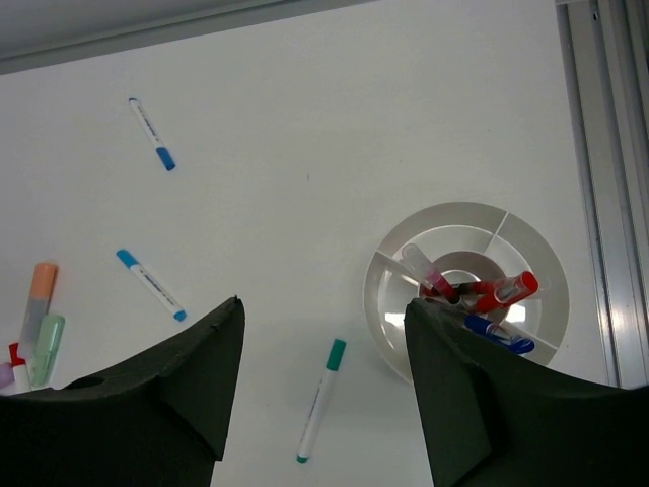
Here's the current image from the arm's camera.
what depth is the surface at 594,135 at
Measure in mm. Return JSON.
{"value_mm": 391}
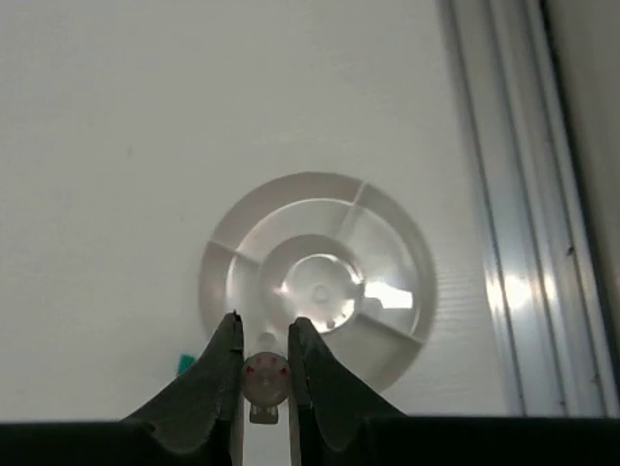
what depth is the surface at 550,249 at
Measure in mm. Return JSON.
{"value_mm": 432}
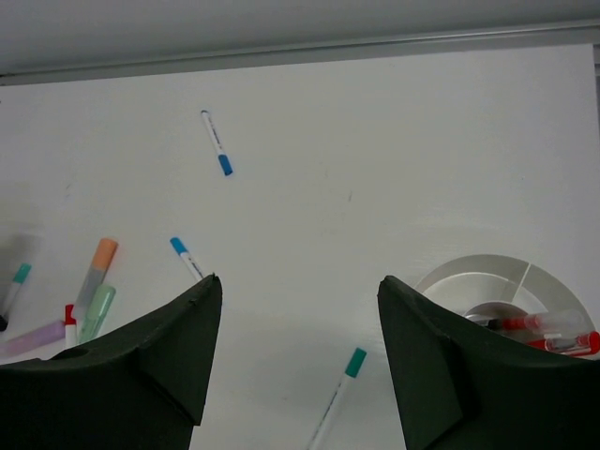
what depth is the surface at 157,430 at
Measure in mm. Return JSON.
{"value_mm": 84}
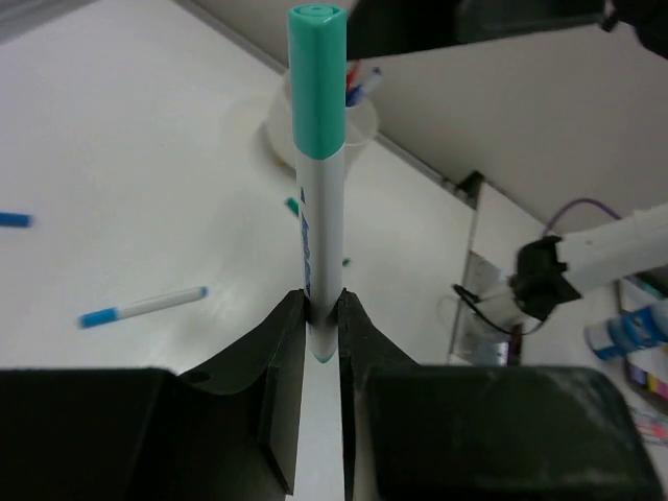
what depth is the surface at 72,98 at
Measure in mm. Return JSON.
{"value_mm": 499}
